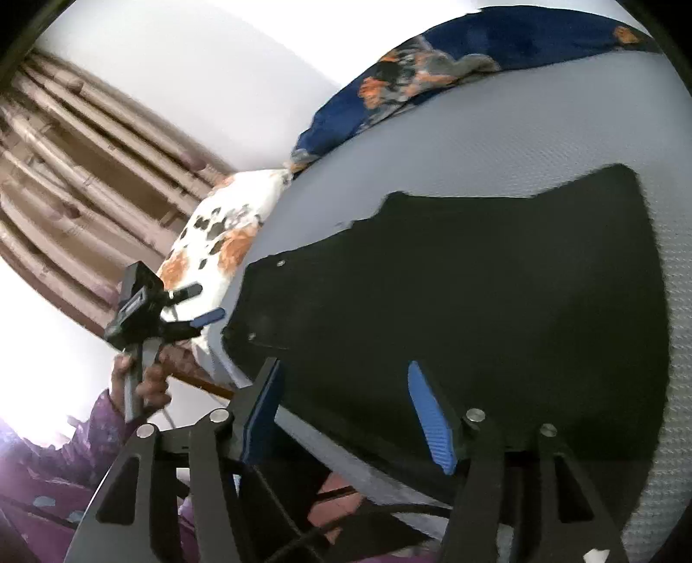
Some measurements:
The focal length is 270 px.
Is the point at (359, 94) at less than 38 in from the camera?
Yes.
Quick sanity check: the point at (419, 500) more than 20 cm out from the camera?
No.
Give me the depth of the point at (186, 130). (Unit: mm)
Estimated at 896 mm.
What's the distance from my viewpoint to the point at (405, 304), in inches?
Close to 8.2 in.
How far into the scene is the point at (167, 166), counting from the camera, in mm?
It's about 888 mm away.
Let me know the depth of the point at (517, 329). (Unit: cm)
About 13.3 cm from the camera.
